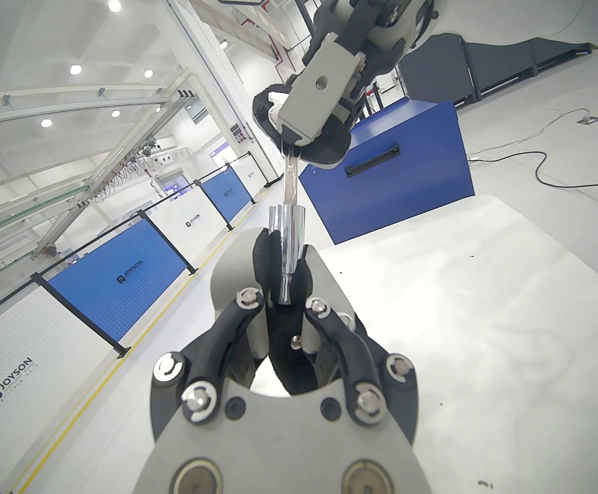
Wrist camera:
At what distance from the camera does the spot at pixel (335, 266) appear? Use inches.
22.6
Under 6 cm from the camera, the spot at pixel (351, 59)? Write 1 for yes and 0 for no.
0
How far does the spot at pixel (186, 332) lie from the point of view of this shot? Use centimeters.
208.1
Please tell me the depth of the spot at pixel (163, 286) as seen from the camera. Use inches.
124.5
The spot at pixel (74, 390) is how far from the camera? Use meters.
2.114
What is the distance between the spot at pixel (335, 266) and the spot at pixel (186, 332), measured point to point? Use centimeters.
198.3
